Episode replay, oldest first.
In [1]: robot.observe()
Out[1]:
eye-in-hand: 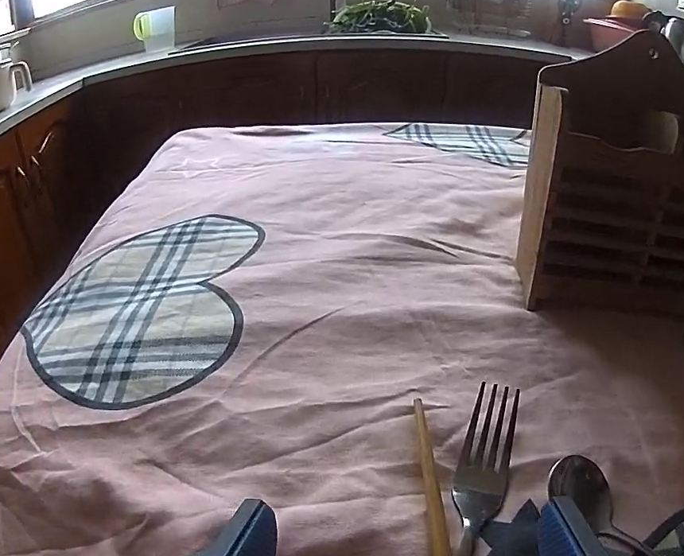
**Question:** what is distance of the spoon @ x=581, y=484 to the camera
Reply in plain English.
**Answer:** The spoon @ x=581, y=484 sits 17.7 cm from the camera.

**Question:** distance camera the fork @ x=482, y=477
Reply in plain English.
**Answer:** The fork @ x=482, y=477 appears at a camera distance of 18.9 cm.

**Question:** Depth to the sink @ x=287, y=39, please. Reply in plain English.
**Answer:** Measured from the camera, the sink @ x=287, y=39 is 127.9 cm away.

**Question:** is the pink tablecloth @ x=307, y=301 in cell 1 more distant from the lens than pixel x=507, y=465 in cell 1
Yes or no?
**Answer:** Yes

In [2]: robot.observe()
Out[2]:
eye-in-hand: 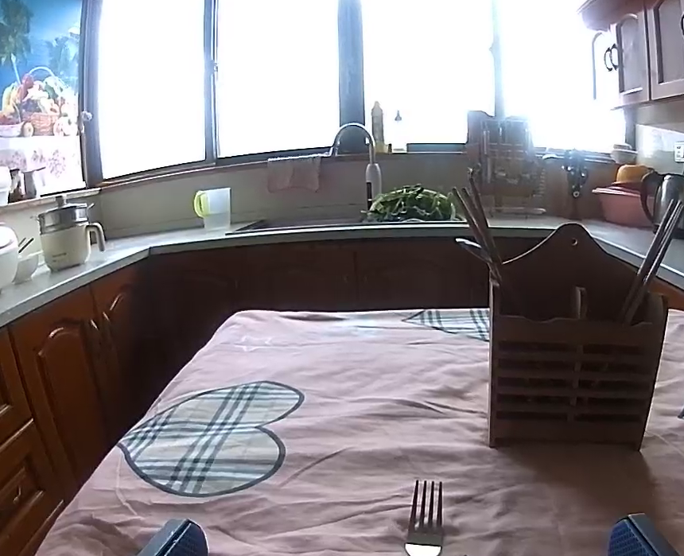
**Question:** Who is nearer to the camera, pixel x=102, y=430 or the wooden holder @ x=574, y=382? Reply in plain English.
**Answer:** Out of pixel x=102, y=430 and the wooden holder @ x=574, y=382, closest to the camera is the wooden holder @ x=574, y=382.

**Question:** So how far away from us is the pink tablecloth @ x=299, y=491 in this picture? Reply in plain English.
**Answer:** The distance between the lens and the pink tablecloth @ x=299, y=491 is 33.3 cm.

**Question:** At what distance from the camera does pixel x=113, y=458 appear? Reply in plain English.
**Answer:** From the viewpoint of this photo, pixel x=113, y=458 is 39.3 cm away.

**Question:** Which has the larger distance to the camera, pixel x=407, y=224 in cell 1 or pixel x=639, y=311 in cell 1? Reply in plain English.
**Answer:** Of pixel x=407, y=224 in cell 1 and pixel x=639, y=311 in cell 1, the one with the larger depth is pixel x=407, y=224 in cell 1.

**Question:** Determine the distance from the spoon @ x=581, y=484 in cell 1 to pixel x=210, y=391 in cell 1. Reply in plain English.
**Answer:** The spoon @ x=581, y=484 in cell 1 and pixel x=210, y=391 in cell 1 sit about 18.0 cm from each other.

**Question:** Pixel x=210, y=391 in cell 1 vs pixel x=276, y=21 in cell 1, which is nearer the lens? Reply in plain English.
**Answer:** Of the two, pixel x=210, y=391 in cell 1 and pixel x=276, y=21 in cell 1, the one nearest the camera is pixel x=210, y=391 in cell 1.

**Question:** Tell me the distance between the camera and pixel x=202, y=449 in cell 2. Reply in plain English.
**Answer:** Judging by eye, pixel x=202, y=449 in cell 2 is 39.7 cm from the camera.

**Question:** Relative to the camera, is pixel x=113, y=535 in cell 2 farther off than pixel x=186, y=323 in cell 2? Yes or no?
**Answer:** No

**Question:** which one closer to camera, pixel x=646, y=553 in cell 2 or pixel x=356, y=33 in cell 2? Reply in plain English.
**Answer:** Between pixel x=646, y=553 in cell 2 and pixel x=356, y=33 in cell 2, the one closer to the camera is pixel x=646, y=553 in cell 2.

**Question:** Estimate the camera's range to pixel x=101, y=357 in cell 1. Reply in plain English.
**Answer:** Relative to the camera, pixel x=101, y=357 in cell 1 sits at a depth of 25.9 cm.

